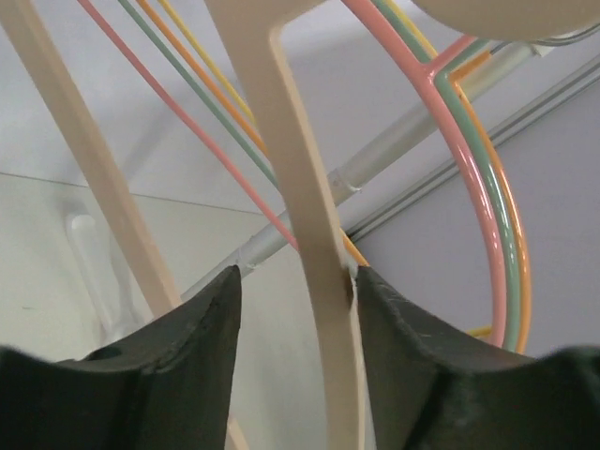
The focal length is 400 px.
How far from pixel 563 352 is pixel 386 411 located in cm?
6.8

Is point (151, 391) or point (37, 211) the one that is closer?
point (151, 391)

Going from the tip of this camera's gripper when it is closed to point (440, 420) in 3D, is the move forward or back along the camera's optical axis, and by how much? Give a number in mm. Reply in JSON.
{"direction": "back", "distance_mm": 90}

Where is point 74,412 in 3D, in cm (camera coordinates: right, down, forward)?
(-2.6, 2.2, 4.6)

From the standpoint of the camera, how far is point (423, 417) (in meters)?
0.066

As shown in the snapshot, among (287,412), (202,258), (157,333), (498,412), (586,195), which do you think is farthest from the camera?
(586,195)

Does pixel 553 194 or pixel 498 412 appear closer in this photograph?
pixel 498 412

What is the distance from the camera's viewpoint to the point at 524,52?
0.641ft

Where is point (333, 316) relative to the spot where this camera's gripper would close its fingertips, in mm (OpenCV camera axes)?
(12, 15, -2)

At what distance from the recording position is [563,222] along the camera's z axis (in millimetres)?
703

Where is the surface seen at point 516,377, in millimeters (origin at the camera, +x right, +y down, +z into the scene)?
(23, 16, 43)

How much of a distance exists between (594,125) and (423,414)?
2.692 feet

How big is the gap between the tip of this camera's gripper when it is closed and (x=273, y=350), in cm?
51.9

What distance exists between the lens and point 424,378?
6.5cm

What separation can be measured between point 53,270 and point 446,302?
708 millimetres

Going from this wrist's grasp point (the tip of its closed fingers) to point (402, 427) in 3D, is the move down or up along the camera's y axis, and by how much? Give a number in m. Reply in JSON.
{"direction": "down", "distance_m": 0.022}

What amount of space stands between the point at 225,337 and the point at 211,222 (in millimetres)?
591

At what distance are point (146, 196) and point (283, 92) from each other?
548 mm

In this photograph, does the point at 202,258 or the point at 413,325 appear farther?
the point at 202,258

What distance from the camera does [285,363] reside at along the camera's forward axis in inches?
25.14

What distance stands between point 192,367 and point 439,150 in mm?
787

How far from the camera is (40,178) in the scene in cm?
52.2

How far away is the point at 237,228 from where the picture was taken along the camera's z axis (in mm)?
725

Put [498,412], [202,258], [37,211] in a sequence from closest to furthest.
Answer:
1. [498,412]
2. [37,211]
3. [202,258]

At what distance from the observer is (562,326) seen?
68.7cm

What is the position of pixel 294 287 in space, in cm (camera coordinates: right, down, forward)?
(-1.0, 11.5, 74.5)

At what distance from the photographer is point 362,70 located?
1.744 feet
